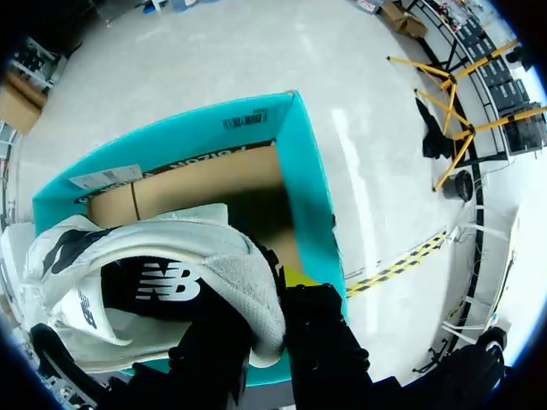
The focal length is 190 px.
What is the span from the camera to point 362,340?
3.838ft

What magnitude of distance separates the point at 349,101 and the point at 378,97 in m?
0.314

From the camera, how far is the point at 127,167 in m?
0.180

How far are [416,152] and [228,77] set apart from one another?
1531 millimetres

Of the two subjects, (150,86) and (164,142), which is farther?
(150,86)

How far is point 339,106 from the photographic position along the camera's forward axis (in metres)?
1.098

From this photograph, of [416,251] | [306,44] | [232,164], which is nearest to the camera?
[232,164]

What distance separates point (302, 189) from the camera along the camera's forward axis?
0.630 ft

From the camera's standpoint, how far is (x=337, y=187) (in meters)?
1.104

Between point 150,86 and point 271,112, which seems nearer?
point 271,112

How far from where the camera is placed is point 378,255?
3.781ft

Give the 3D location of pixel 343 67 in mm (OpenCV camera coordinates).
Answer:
(550, -1058, 1098)

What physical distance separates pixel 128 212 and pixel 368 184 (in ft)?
4.076

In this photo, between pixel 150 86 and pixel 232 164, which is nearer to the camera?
pixel 232 164

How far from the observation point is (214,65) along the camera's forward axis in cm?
99.7

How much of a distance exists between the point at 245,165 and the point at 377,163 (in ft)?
3.816

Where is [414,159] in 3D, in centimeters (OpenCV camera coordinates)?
(113.7, -36.0, 117.8)

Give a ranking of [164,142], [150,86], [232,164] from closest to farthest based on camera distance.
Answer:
[164,142] < [232,164] < [150,86]

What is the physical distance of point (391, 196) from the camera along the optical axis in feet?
3.786

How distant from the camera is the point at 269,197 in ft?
0.925

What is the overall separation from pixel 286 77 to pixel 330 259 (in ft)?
4.181

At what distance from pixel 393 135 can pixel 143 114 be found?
1.808m

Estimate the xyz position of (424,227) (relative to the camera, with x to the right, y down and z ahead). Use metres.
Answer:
(1.261, 0.200, 1.202)
